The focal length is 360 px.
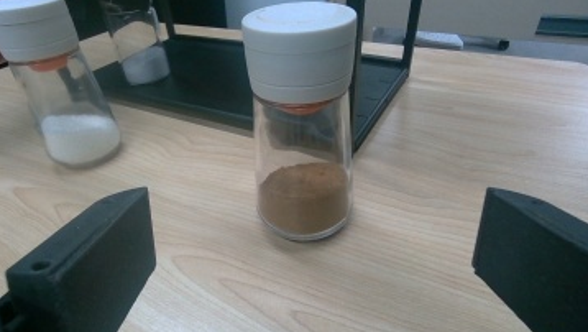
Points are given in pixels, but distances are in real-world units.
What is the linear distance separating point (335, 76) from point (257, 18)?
4.2cm

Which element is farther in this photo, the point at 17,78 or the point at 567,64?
the point at 567,64

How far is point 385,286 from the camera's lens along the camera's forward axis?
0.185 meters

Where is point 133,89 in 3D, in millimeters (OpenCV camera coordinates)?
(-175, -83, 387)

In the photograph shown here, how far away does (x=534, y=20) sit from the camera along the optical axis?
52.96 inches

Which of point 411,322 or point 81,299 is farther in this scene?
point 411,322

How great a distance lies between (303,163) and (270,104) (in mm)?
34

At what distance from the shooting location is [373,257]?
0.201 meters

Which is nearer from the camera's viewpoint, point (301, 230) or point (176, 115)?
point (301, 230)

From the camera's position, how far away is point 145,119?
354 millimetres

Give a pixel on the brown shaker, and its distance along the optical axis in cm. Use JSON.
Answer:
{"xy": [303, 120], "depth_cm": 16.6}

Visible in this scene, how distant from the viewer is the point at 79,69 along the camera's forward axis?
0.848ft

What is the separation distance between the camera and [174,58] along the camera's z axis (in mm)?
475

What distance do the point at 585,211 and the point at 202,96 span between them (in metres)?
0.326

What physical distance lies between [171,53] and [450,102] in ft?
1.194

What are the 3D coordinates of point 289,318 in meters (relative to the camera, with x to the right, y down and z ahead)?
(-0.002, 0.074, 0.172)

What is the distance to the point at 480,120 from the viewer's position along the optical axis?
12.51 inches

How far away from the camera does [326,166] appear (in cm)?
18.3
